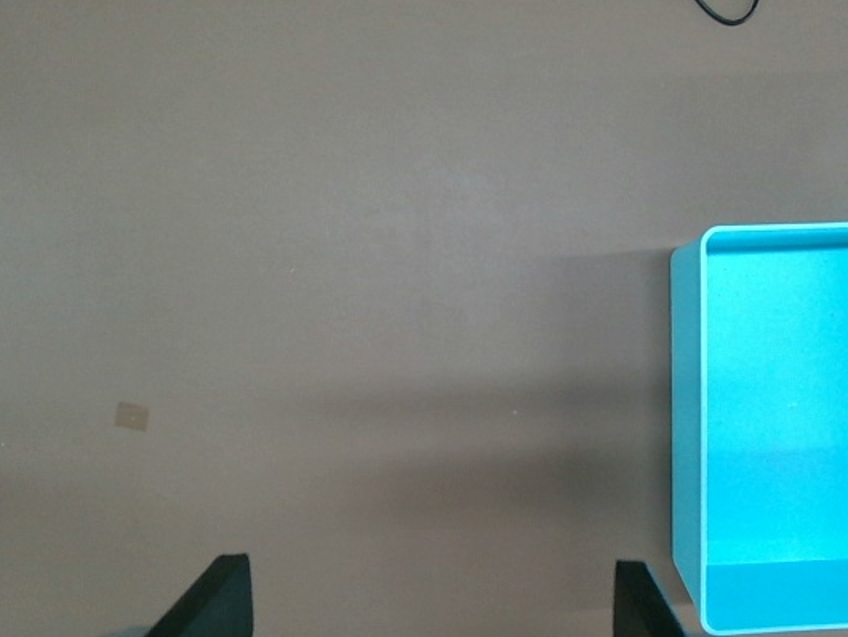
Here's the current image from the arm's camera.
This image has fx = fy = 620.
Projected onto the approach axis, the distance from the fingertips to the bin @ (687, 428) comes to 342 mm.
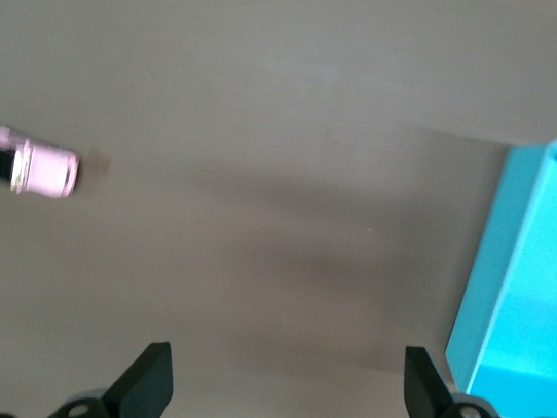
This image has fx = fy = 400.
Projected onto the approach axis, the distance from the fingertips to the toy @ (42, 172) comes to 315 mm.
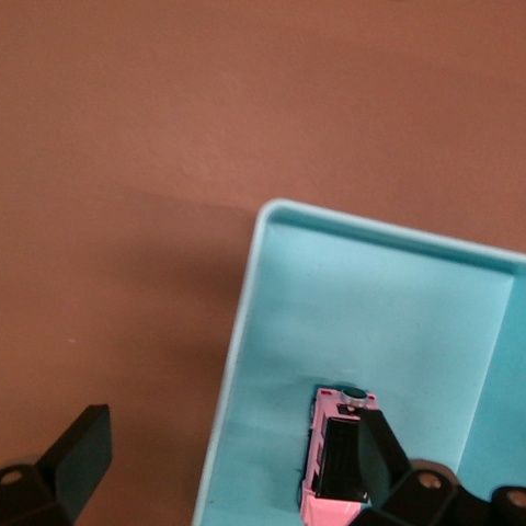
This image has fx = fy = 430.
Projected onto the approach axis, the distance from the fingertips to the pink jeep toy @ (326, 433) comes to 149 mm.
